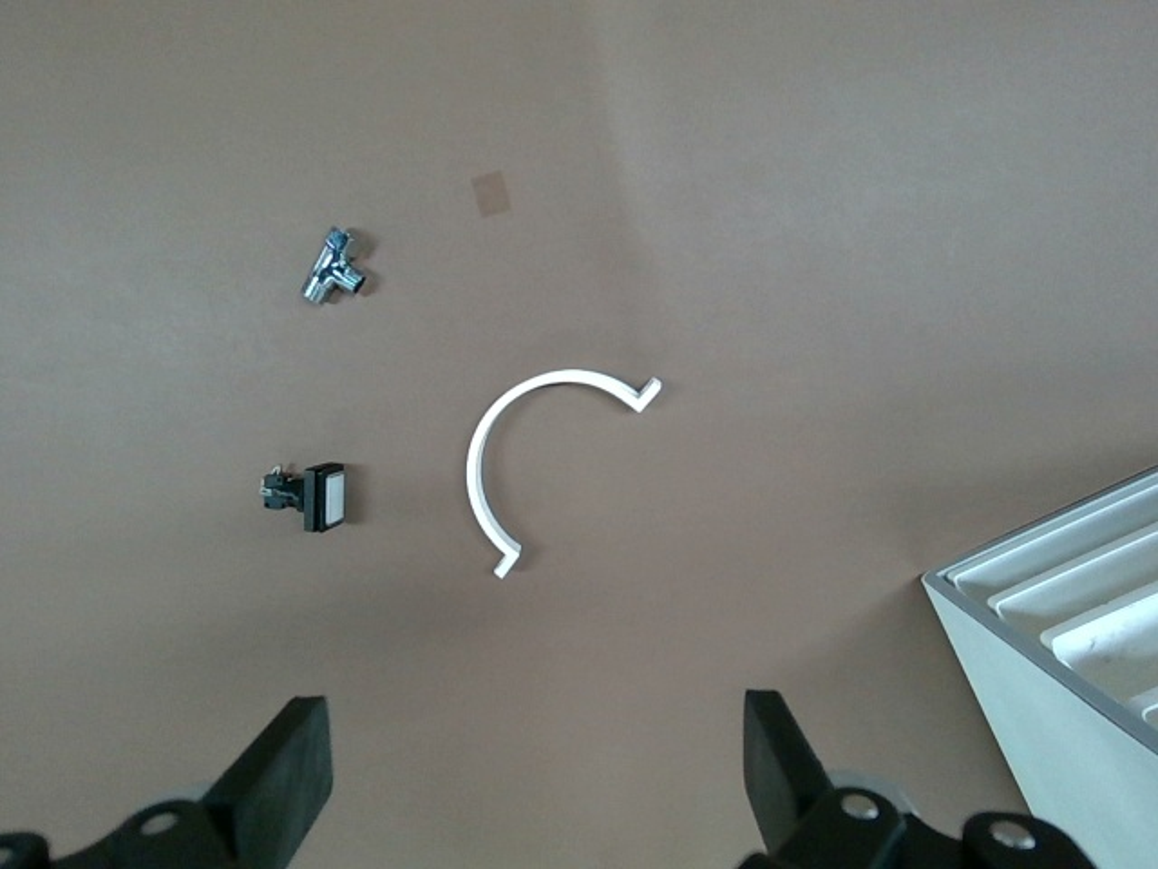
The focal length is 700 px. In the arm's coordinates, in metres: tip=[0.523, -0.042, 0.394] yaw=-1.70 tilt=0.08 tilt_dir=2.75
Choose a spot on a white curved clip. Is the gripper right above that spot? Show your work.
White curved clip: pixel (637, 399)
Where the gripper would land: (583, 435)
Error right in the picture ≈ 0.043 m
Error up in the picture ≈ 0.030 m
Picture right, in the arm's axes = (cos(yaw), sin(yaw)) = (cos(-1.70), sin(-1.70)) = (-0.129, -0.992)
Picture up, in the arm's axes = (-sin(yaw), cos(yaw)) = (0.992, -0.129)
Move = error right · picture right + error up · picture up = 0.043 · (-0.129, -0.992) + 0.030 · (0.992, -0.129) = (0.024, -0.047) m
New position = tip + move = (0.523, -0.042) + (0.024, -0.047) = (0.547, -0.089) m
Distance to move = √(0.024² + (-0.047)²) = 0.053 m
Lined up (within 0.02 m)? 0.053 ≥ 0.02, so no
